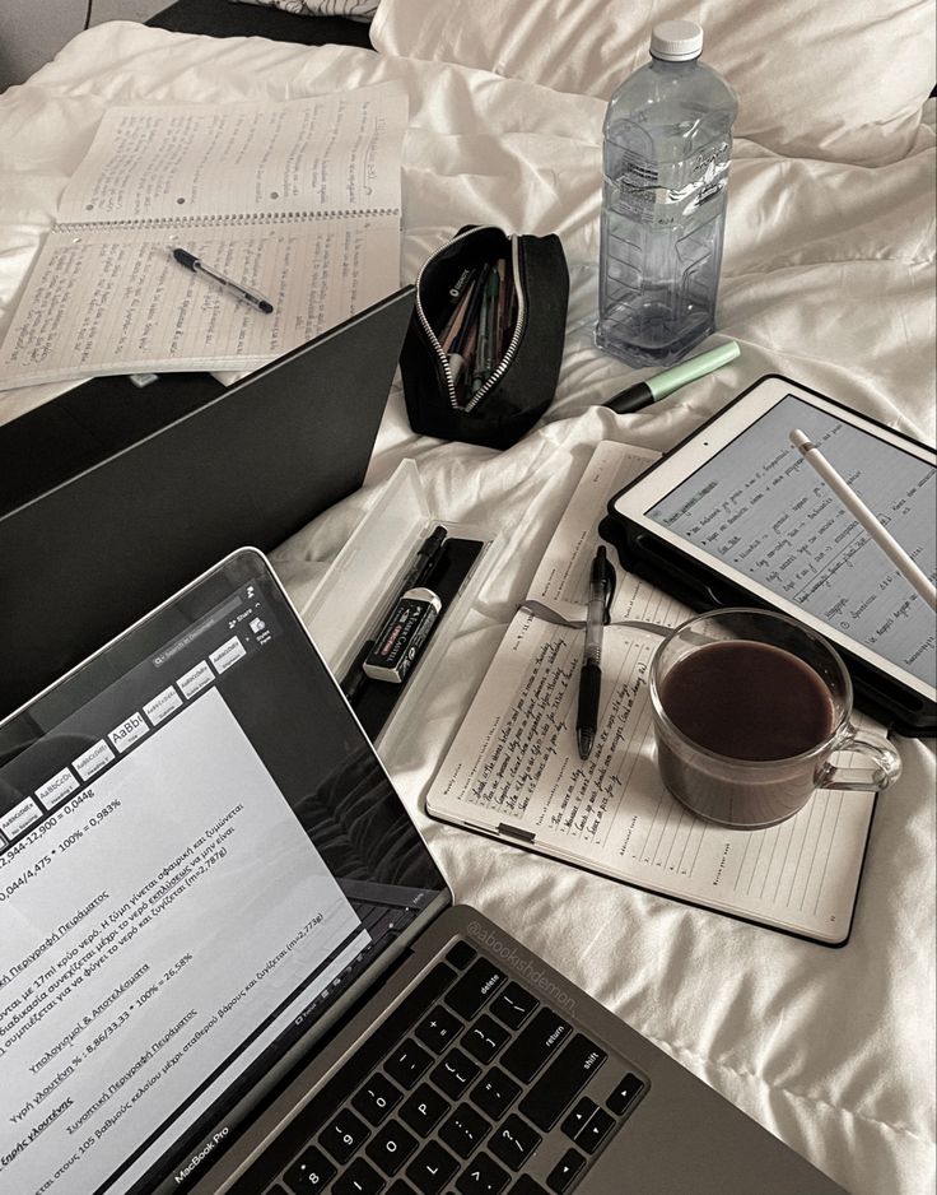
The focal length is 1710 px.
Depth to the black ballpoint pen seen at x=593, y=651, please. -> 38.2 in
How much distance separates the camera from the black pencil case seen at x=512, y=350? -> 43.6 in
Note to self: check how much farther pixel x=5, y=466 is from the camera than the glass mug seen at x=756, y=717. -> 7.7 in
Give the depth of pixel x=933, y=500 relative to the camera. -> 40.6 in
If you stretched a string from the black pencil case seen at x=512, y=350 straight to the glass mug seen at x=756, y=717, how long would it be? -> 13.2 in
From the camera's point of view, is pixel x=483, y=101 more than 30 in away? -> Yes
